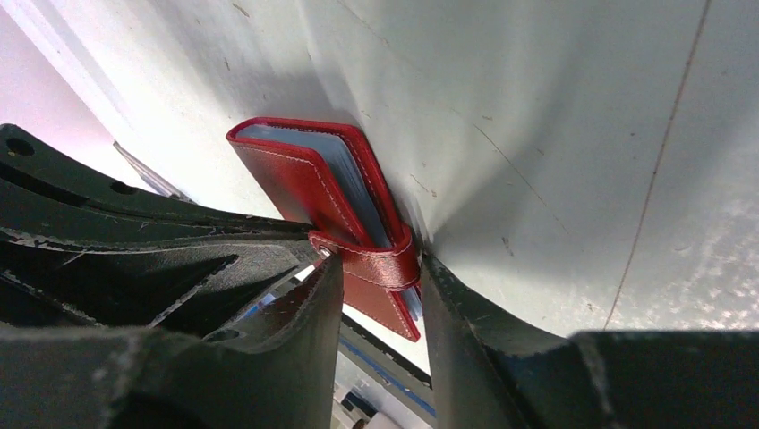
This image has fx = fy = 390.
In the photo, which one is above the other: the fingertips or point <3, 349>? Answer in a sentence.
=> The fingertips appear above point <3, 349> in the photo.
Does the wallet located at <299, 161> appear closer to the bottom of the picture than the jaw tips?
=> No.
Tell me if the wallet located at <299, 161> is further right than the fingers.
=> no
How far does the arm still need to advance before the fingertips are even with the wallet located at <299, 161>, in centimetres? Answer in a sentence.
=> The axial distance from the jaws to the wallet located at <299, 161> is 1.3 centimetres.
